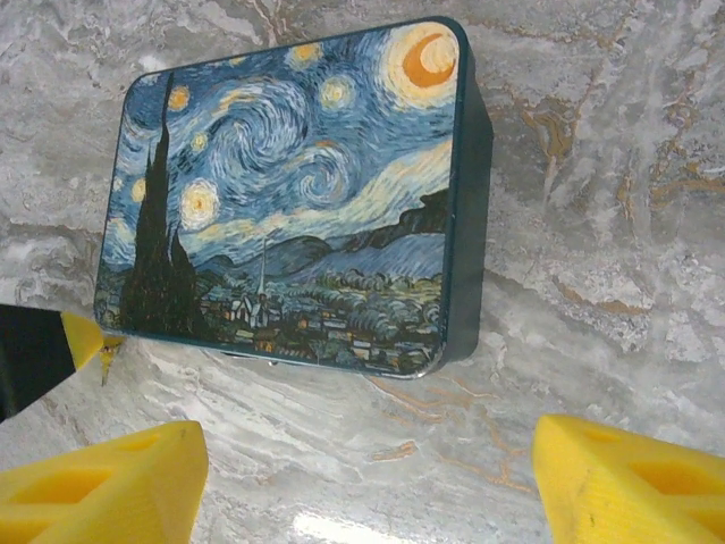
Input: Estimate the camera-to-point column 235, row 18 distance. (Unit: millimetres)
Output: 304 millimetres.
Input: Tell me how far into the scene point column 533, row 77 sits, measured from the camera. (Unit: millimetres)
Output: 215 millimetres.
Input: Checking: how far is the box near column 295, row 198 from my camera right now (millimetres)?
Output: 173 millimetres.
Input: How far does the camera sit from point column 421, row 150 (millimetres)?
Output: 153 millimetres.
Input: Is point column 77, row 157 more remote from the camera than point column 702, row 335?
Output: Yes.
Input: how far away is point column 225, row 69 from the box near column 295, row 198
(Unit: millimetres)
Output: 75 millimetres.
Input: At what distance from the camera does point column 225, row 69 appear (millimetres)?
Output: 197 millimetres.
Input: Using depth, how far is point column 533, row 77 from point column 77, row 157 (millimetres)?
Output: 346 millimetres.
